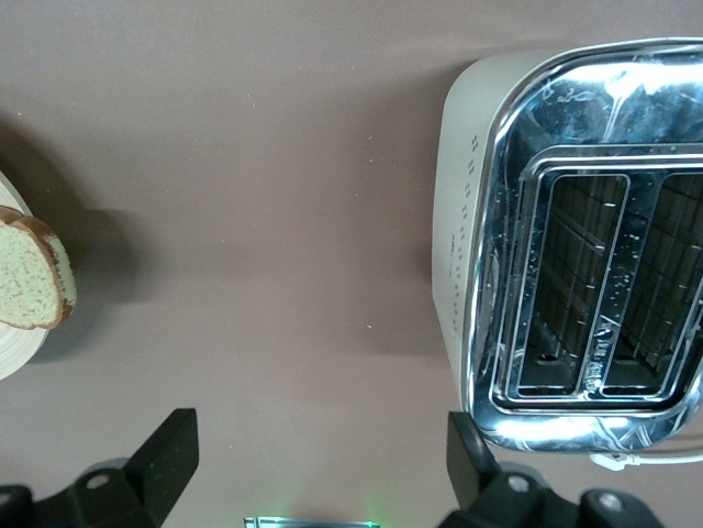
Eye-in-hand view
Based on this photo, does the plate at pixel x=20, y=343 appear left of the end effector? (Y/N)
Y
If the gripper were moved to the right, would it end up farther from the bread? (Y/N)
Y
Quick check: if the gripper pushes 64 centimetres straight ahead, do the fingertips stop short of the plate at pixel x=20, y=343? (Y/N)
N
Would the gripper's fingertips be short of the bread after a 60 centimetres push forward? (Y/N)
N
